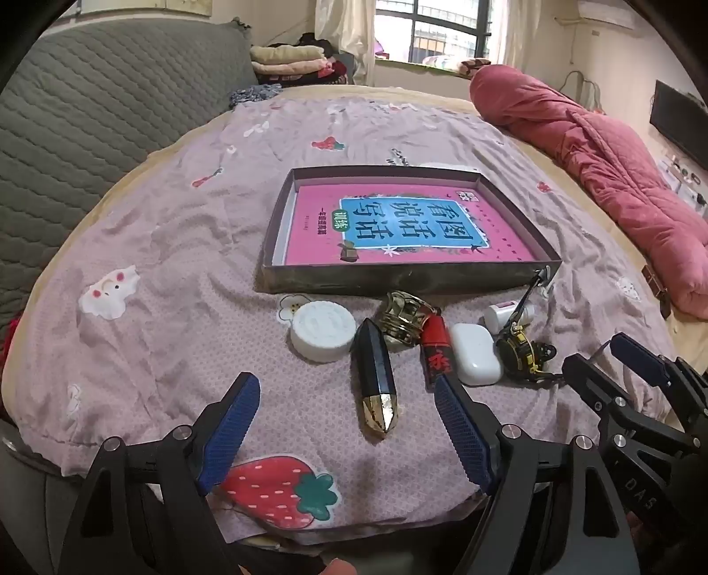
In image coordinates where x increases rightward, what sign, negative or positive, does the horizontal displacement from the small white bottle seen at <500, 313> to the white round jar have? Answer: negative
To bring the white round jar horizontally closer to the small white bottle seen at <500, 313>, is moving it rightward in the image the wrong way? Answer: no
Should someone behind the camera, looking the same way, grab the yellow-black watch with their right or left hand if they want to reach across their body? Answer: left
